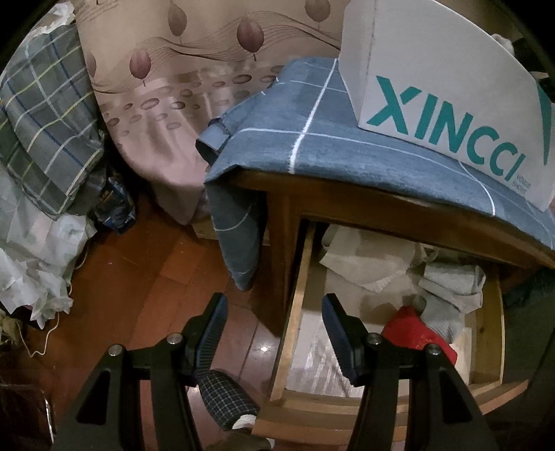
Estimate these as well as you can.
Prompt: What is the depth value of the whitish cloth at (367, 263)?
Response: 10.5 inches, roughly.

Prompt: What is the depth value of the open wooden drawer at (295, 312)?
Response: 8.4 inches, roughly.

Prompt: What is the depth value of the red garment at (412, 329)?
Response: 8.3 inches, roughly.

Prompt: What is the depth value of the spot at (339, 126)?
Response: 4.9 inches, roughly.

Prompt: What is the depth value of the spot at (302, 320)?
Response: 10.7 inches, roughly.

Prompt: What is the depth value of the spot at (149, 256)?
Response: 24.8 inches, roughly.

